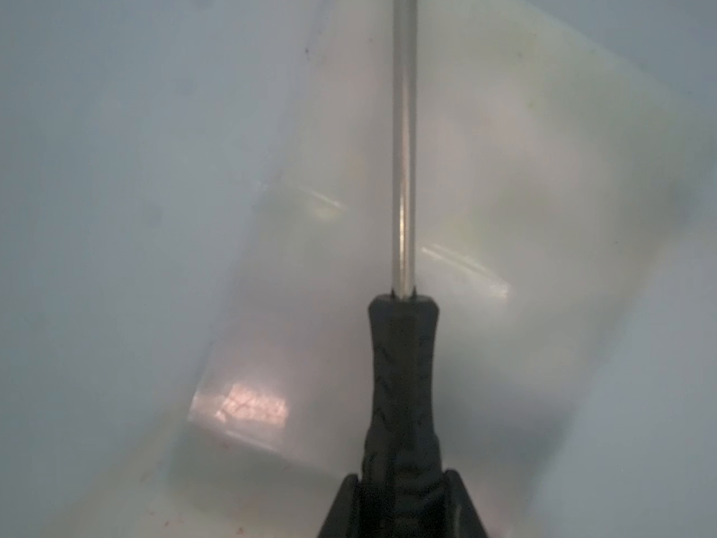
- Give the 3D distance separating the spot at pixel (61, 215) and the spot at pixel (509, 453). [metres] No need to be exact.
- It comes to 0.13 m.
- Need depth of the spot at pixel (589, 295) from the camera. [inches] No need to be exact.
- Its depth is about 4 in.
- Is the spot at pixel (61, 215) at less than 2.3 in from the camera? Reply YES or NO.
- NO
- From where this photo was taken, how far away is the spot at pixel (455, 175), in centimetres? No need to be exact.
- I'd say 9 cm.
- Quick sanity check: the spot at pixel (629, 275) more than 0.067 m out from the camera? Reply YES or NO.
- YES
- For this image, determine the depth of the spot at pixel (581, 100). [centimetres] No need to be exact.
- 8 cm.
